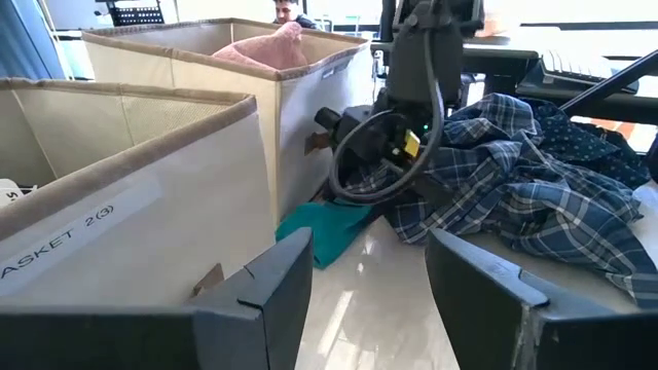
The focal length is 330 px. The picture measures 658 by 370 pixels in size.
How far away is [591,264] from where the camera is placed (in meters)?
0.35

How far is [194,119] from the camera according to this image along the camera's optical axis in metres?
0.27

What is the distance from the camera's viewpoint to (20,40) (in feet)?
11.55

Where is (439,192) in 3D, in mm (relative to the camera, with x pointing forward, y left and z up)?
(332, -107, -4)

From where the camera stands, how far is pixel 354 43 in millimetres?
564

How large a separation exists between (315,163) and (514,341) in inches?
16.70

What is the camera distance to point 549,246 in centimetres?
36.1

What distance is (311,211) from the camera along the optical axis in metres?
0.44

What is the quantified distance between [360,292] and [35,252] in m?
0.28

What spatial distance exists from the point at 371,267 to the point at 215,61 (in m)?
0.29

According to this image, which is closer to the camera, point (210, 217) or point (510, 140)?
point (210, 217)

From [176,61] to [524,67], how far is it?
812mm

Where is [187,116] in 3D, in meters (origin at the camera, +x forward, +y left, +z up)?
(0.272, 0.119, 0.059)

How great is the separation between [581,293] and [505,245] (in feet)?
0.29

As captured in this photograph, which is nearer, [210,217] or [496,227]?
[210,217]

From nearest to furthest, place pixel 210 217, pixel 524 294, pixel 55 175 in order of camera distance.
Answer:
pixel 524 294 → pixel 210 217 → pixel 55 175

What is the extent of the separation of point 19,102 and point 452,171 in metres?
0.48

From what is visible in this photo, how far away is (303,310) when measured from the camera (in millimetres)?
92

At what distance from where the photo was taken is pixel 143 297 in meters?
0.17

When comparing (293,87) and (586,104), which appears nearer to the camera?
(293,87)

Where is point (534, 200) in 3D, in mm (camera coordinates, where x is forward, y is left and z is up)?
(364, -223, -14)

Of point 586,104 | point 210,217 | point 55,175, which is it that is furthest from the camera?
point 586,104

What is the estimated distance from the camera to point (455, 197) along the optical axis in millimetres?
395
